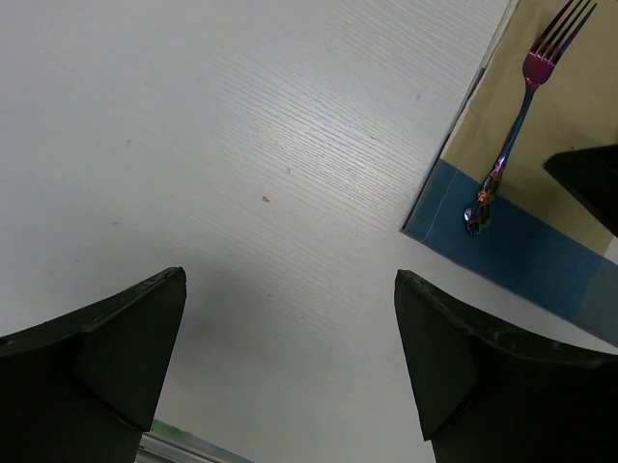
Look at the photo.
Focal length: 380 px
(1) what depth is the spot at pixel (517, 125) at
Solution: 0.323 m
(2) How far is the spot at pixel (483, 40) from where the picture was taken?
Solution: 0.315 m
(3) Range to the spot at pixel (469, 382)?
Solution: 0.082 m
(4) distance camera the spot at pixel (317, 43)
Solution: 0.303 m
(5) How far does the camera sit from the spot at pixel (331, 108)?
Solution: 0.308 m
